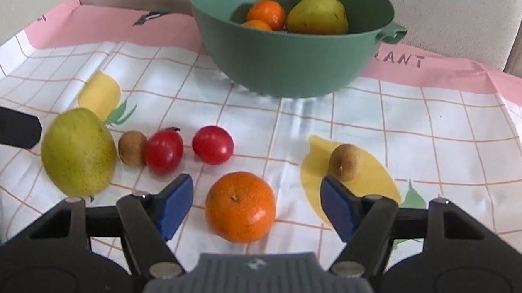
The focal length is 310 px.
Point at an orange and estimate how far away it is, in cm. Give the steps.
Location: (240, 207)
Endpoints: (240, 171), (240, 243)
Size in pixels = 243 - 171 = 72 px
Actual size ≈ 4.6 cm
Depth = focal length · actual size / size in pixels = 310 · 4.6 / 72 = 19.8 cm
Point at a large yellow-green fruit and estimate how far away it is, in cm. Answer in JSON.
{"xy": [79, 153], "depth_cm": 19.1}
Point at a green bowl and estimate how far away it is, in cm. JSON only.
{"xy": [284, 65], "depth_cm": 22.8}
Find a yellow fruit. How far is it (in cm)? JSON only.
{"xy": [318, 14], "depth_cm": 30.8}
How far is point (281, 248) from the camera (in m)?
0.193
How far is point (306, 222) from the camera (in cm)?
20.5
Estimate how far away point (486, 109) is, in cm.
27.0
